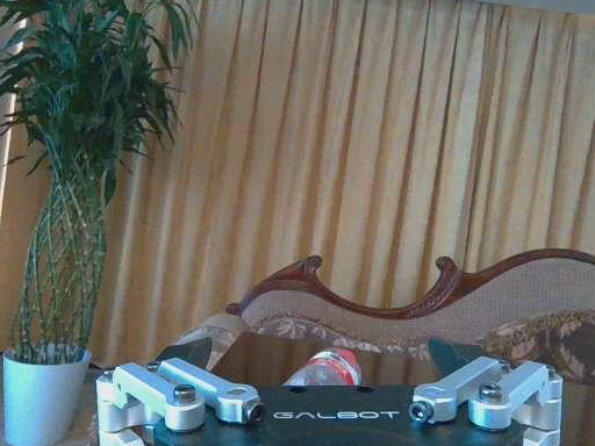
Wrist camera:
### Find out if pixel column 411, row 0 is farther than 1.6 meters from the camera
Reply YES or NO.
YES

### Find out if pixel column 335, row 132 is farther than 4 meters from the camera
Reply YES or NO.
NO

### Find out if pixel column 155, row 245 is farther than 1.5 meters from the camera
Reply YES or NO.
YES

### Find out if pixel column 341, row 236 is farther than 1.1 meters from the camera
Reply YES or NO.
YES

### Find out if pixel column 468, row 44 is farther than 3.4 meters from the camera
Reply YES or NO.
NO

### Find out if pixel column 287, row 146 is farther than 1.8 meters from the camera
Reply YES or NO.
YES

